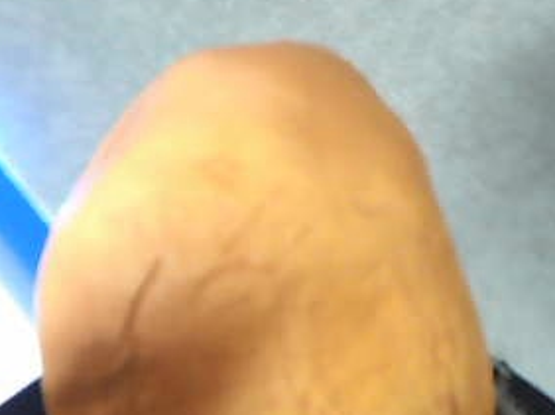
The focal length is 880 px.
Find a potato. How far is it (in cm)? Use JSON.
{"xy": [270, 404], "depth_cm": 8.8}
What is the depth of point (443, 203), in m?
0.270
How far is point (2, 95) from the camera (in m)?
0.280
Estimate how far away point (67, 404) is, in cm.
9.6
